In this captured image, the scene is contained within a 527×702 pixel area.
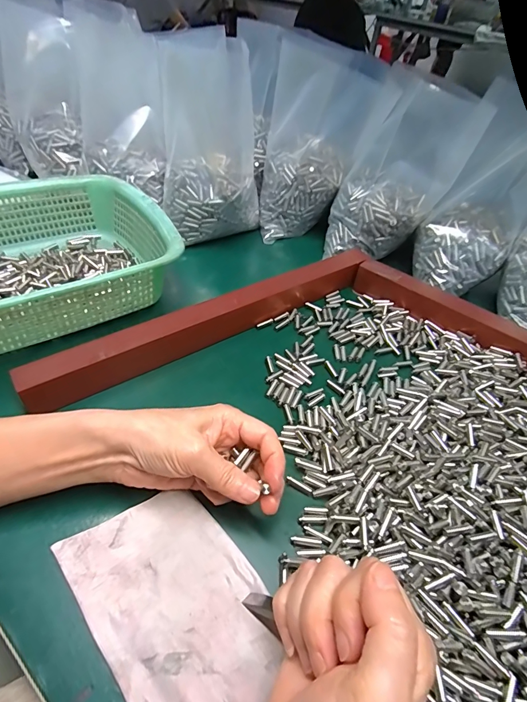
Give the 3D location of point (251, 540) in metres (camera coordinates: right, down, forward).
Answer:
(-0.009, 0.137, 0.267)

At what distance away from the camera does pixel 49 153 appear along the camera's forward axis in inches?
21.48

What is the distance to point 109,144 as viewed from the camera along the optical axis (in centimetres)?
53.3

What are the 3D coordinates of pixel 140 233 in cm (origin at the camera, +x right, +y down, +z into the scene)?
(-15.0, -14.3, 45.5)

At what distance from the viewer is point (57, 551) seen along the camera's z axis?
0.24 metres

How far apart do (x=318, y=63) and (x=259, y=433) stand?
1.408ft

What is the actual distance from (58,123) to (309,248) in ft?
1.38

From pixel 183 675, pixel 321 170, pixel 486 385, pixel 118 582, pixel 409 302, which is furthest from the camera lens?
pixel 321 170

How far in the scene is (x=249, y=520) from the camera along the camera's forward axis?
0.905 feet

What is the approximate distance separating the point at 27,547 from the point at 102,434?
0.301ft

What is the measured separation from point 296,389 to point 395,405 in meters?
0.09

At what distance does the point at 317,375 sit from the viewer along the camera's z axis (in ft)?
1.20

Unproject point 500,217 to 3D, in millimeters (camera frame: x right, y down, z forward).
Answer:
(299, -168, 469)

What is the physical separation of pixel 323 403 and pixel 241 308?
12.8 centimetres

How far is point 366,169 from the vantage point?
49.8 centimetres

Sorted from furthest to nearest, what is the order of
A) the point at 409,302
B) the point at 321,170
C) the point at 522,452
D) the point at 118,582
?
1. the point at 321,170
2. the point at 409,302
3. the point at 522,452
4. the point at 118,582

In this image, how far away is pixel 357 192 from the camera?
1.563 ft

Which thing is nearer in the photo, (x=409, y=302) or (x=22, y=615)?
(x=22, y=615)

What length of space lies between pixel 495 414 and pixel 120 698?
0.34 m

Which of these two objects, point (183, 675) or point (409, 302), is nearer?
point (183, 675)

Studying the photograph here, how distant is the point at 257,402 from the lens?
344 millimetres

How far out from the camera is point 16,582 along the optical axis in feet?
0.75

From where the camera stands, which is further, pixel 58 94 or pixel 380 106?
pixel 58 94
